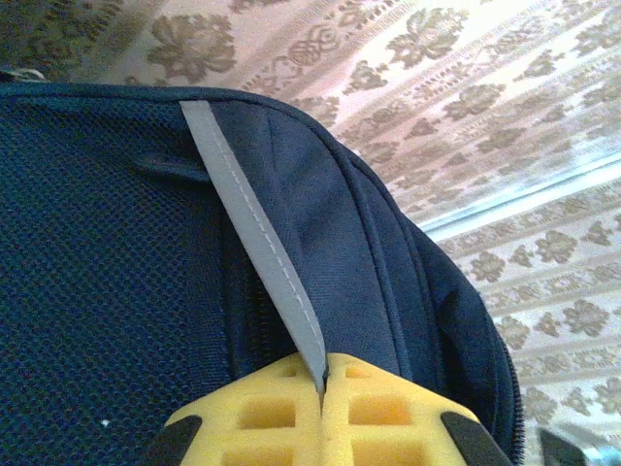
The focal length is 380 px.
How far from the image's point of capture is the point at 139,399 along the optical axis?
9.2 centimetres

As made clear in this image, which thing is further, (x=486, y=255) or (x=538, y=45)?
(x=486, y=255)

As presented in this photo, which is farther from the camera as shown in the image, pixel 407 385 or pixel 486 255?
pixel 486 255

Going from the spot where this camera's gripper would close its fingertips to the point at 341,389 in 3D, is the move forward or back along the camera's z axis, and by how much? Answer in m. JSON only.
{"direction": "back", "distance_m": 0.022}

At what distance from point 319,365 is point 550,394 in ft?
2.737

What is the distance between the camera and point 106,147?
0.114 meters

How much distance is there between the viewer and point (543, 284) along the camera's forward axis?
2.459 feet

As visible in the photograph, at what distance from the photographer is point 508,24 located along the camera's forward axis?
330 millimetres

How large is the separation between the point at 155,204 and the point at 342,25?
9.83 inches

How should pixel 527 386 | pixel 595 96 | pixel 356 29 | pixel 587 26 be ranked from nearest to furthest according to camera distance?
pixel 356 29 < pixel 587 26 < pixel 595 96 < pixel 527 386

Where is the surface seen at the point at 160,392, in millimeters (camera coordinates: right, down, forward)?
(-38, 40, 94)

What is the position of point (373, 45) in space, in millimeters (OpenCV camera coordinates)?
(50, -160, 320)

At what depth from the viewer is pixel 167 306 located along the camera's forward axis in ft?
0.332

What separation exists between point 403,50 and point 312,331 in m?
0.322

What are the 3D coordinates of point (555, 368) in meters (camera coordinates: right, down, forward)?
(0.465, 0.259, 0.720)

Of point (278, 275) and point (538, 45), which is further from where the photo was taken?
point (538, 45)

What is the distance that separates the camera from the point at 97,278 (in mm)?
100

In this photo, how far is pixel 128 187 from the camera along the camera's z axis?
111 mm

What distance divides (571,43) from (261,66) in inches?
12.20

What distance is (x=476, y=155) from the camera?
578mm

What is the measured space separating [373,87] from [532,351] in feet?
2.141

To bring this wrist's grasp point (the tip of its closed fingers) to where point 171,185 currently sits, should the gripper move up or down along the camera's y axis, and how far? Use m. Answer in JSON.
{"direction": "up", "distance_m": 0.049}

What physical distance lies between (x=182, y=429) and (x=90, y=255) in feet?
0.206

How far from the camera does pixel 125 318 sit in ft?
0.322

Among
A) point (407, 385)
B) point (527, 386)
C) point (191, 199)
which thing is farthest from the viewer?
point (527, 386)

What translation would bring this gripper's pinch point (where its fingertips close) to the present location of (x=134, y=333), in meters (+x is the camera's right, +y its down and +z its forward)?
(-0.048, -0.009, 0.003)

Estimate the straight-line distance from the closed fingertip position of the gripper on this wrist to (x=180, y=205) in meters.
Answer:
0.062
